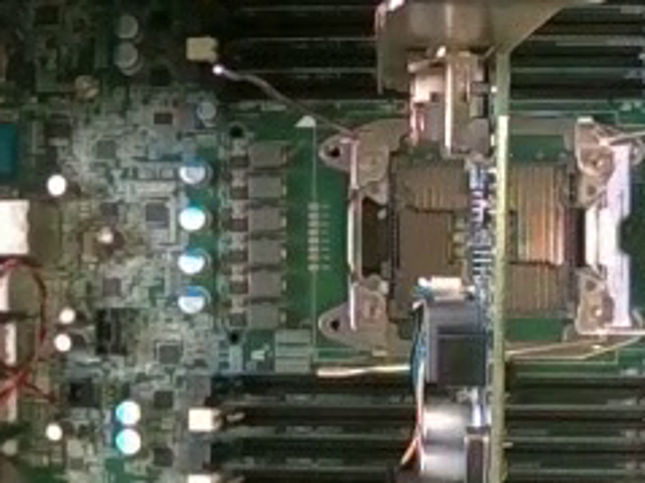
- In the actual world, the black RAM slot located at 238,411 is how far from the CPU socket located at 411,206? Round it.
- 8 centimetres.
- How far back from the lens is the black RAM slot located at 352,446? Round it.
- 34 centimetres.
